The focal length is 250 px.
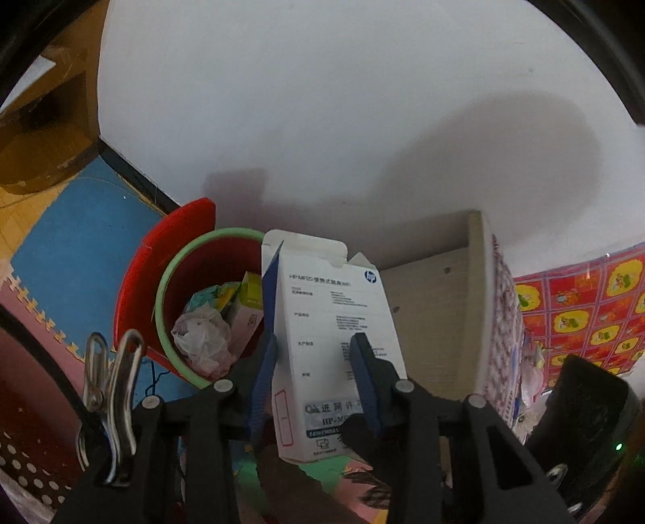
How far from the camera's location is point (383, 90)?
0.273 m

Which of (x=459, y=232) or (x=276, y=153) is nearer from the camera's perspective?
(x=459, y=232)

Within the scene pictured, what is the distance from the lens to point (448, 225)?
1.300 ft

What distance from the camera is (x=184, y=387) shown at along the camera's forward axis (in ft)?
2.211

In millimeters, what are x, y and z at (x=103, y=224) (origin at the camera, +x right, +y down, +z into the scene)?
(-706, -172, 600)

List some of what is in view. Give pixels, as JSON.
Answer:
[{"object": "white HP carton", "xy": [331, 323]}, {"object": "red patterned cloth", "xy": [585, 306]}, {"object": "small yellow-and-white box", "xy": [248, 310]}]

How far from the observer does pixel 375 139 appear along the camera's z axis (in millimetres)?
347

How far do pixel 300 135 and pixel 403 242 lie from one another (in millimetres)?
295

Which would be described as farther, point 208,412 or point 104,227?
point 104,227

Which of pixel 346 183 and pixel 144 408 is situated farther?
pixel 346 183

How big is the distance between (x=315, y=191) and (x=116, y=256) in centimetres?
67.4

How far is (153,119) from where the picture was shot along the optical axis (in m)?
0.491

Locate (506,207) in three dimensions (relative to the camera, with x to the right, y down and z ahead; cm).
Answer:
(31.9, -11.3, 30.3)

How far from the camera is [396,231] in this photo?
0.473 metres

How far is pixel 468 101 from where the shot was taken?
0.222 meters

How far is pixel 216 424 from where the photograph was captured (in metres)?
0.061

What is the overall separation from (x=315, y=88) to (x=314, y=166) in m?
0.160

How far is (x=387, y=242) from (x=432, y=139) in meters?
0.249
